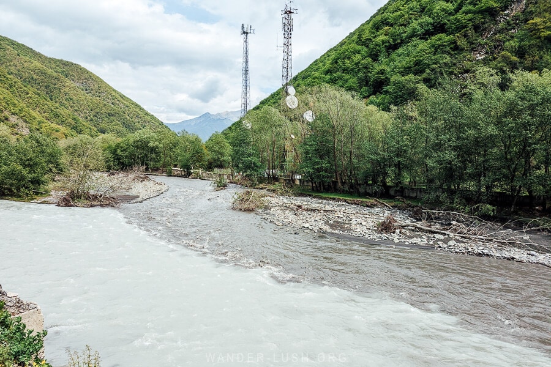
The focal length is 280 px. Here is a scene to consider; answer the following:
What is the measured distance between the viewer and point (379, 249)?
1473cm

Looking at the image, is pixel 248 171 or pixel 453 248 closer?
pixel 453 248

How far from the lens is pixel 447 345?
705 centimetres

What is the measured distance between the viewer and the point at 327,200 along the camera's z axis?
2988 cm

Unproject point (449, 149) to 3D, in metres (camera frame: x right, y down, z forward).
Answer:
(13.25, -2.59, 21.17)

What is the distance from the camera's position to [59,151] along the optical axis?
3006 cm

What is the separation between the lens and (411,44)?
63938 millimetres

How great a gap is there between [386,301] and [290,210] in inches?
617

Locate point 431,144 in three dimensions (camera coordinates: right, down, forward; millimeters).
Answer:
(12666, -3197, 22531)

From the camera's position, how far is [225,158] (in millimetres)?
62375

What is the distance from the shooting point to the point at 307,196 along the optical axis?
32875 millimetres

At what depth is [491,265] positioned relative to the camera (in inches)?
491

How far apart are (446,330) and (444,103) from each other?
20.3 m

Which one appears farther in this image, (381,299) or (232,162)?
(232,162)

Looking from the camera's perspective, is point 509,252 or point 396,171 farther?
point 396,171

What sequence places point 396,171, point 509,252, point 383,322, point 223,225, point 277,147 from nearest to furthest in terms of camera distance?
1. point 383,322
2. point 509,252
3. point 223,225
4. point 396,171
5. point 277,147

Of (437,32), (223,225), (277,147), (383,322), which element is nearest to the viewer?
(383,322)

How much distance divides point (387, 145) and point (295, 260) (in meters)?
19.0

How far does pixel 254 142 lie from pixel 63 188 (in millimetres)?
27902

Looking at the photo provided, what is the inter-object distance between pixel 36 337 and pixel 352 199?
2689 centimetres

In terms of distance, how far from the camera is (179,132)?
78.4 metres

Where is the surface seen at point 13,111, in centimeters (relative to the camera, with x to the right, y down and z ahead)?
(-7330, -2027, 7775)

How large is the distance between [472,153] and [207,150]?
2333 inches
